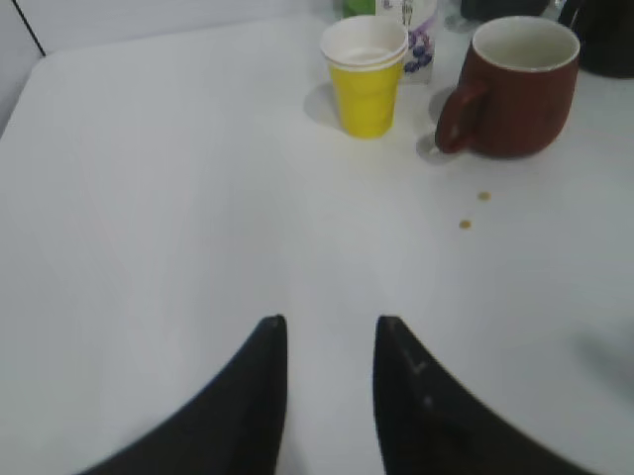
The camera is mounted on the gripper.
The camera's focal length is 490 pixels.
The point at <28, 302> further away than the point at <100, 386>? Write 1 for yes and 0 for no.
1
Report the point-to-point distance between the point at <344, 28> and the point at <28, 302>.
13.0 inches
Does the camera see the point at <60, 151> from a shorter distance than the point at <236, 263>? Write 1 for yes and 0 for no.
0
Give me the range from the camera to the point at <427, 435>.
2.8 inches
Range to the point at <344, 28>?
16.5 inches
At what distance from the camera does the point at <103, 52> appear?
23.5 inches
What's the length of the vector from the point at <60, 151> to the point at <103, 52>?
7.2 inches
